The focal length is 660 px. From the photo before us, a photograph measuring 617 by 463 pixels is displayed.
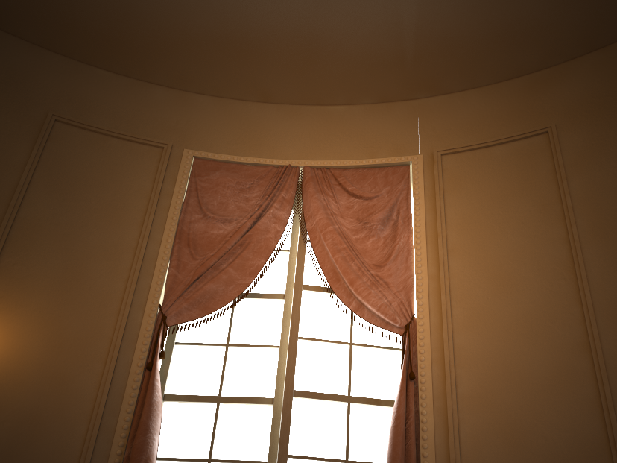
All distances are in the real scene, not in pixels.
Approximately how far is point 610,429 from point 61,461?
7.59 ft

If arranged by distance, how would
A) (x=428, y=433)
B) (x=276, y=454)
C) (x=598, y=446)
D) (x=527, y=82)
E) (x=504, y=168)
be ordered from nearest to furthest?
(x=598, y=446), (x=428, y=433), (x=276, y=454), (x=504, y=168), (x=527, y=82)

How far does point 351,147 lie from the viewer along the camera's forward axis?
4.08m

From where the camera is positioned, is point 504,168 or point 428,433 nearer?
point 428,433

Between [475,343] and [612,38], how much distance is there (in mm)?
2018

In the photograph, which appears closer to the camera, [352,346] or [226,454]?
[226,454]

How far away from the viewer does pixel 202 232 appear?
367cm

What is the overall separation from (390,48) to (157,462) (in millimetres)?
2622

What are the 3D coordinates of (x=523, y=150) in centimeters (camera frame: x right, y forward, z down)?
(121, 368, -46)

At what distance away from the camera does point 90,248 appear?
11.5 feet

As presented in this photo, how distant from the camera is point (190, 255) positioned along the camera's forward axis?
3583 millimetres

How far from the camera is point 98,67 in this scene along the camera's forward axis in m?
4.24

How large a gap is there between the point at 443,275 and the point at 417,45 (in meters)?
1.43

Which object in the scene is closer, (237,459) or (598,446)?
(598,446)

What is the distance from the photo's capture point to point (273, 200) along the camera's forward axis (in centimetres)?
386

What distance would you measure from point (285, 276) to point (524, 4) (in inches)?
79.1

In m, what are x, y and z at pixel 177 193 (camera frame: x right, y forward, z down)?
(-0.74, 3.83, -0.21)

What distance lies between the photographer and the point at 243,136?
164 inches

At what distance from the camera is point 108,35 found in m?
4.04

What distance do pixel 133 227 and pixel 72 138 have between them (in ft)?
2.23

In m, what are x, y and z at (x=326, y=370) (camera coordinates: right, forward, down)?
(0.09, 3.32, 0.70)

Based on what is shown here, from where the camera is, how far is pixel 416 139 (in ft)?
13.2

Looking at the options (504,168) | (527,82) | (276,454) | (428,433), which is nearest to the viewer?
(428,433)
